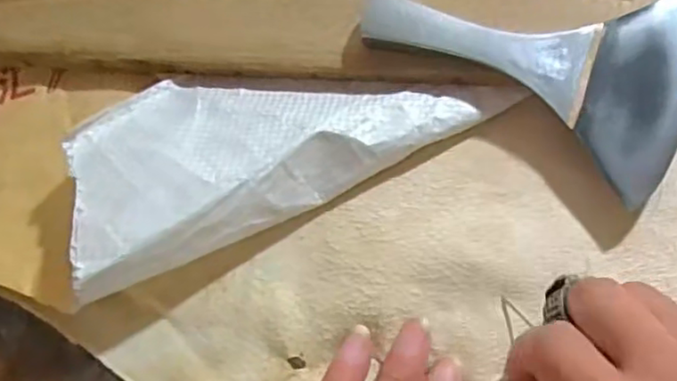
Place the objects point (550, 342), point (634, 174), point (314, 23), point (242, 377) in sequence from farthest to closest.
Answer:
point (314, 23), point (242, 377), point (634, 174), point (550, 342)

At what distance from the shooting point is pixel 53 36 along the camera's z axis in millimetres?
320

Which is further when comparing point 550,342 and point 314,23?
point 314,23

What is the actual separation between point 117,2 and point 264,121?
0.334 ft

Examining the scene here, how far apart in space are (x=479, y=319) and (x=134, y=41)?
0.652ft

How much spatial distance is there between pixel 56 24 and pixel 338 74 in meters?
0.136

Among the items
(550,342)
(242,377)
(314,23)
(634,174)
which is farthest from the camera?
(314,23)

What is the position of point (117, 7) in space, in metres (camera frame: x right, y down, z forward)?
(-0.100, -0.086, 0.315)

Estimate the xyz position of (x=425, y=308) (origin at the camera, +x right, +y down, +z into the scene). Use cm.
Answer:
(3.6, 4.7, 25.4)

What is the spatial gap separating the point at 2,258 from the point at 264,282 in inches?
4.13

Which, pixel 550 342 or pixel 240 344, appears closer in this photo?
pixel 550 342

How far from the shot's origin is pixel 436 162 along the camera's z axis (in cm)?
27.4

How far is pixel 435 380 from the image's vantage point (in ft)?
0.793

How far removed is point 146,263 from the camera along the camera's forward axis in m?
0.253

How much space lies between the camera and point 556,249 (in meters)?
0.248

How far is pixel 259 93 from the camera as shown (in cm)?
29.2

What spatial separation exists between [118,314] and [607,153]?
208 millimetres

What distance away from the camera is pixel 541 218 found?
0.833 feet

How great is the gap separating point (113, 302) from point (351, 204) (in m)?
0.103

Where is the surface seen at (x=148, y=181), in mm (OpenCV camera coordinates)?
(-71, -4, 262)

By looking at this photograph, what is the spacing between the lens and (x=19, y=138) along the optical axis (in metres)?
0.317

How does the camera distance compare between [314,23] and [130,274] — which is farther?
[314,23]

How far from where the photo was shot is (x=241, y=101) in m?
0.289
